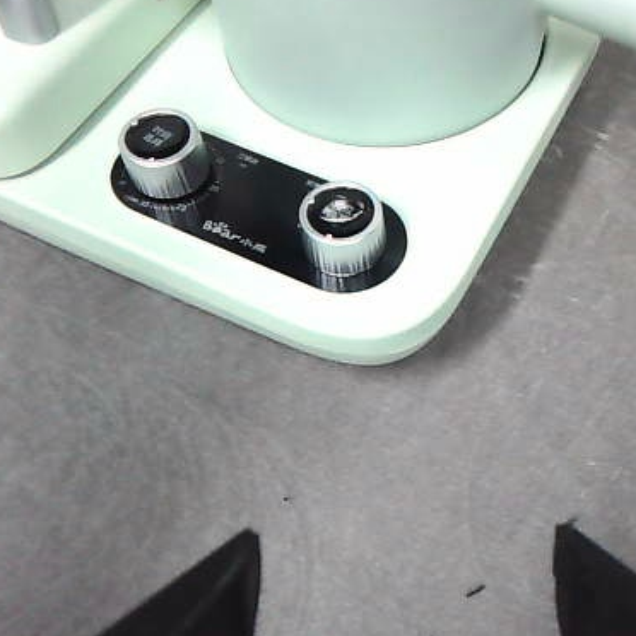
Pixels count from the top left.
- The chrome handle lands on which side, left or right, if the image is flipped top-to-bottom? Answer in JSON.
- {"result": "left"}
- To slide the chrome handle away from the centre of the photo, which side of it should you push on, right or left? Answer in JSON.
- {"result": "right"}
